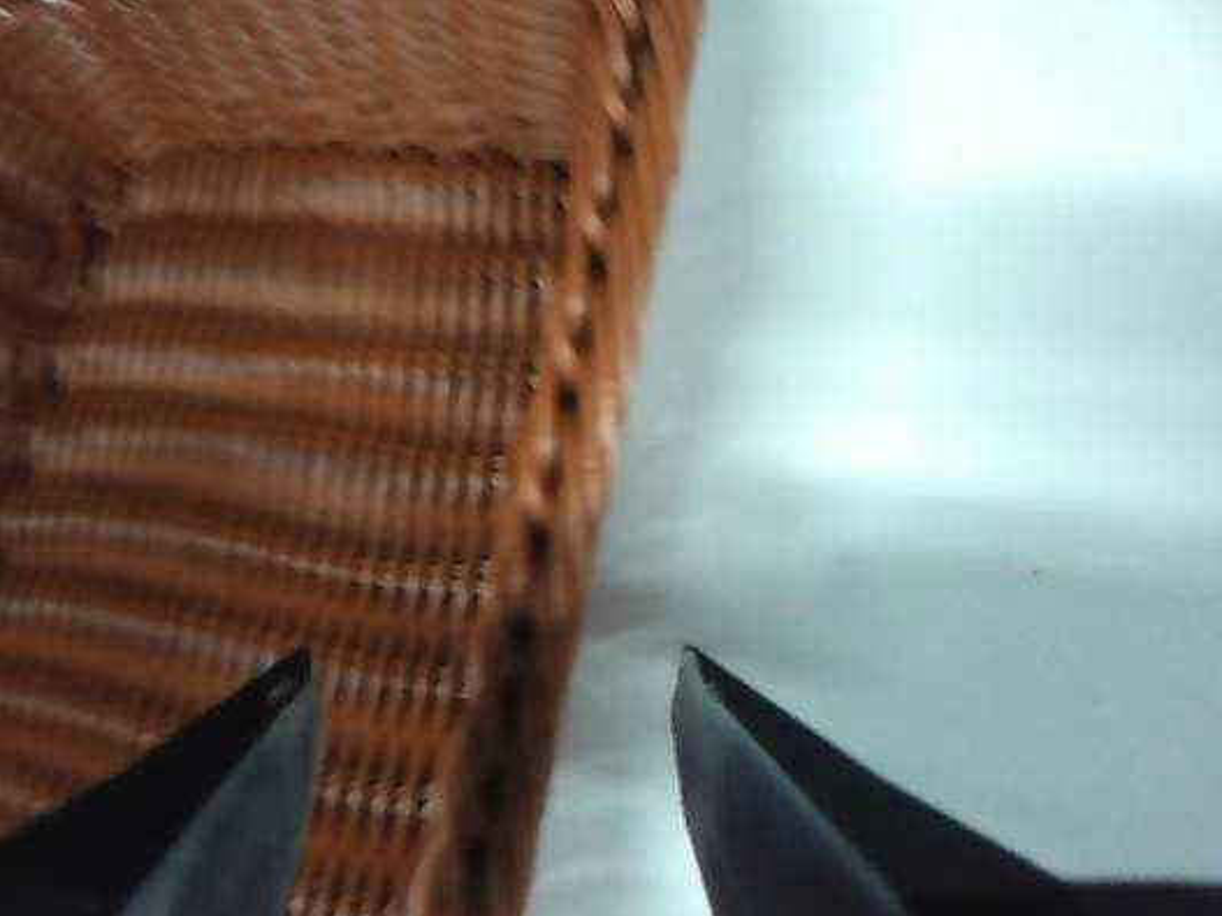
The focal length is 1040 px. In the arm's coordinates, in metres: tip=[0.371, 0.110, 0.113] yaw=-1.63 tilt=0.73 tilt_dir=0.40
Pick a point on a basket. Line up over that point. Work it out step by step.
Basket: at (209, 297)
Going straight down, the gripper lands at: (668, 745)
Gap right in the image ~ -0.102 m
Gap up in the image ~ 0.102 m
Image right, in the arm's axes = (cos(yaw), sin(yaw)) = (cos(-1.63), sin(-1.63)) = (-0.059, -0.998)
Image up, in the arm's axes = (-sin(yaw), cos(yaw)) = (0.998, -0.059)
Move = gap right * image right + gap up * image up = -0.102 * (-0.059, -0.998) + 0.102 * (0.998, -0.059) = (0.108, 0.096) m
Target = tip + move = (0.371, 0.110) + (0.108, 0.096) = (0.479, 0.206) m
Distance to move = sqrt(0.108**2 + 0.096**2) = 0.144 m
Lined up before moving (within 0.02 m)? 0.144 >= 0.02, so no
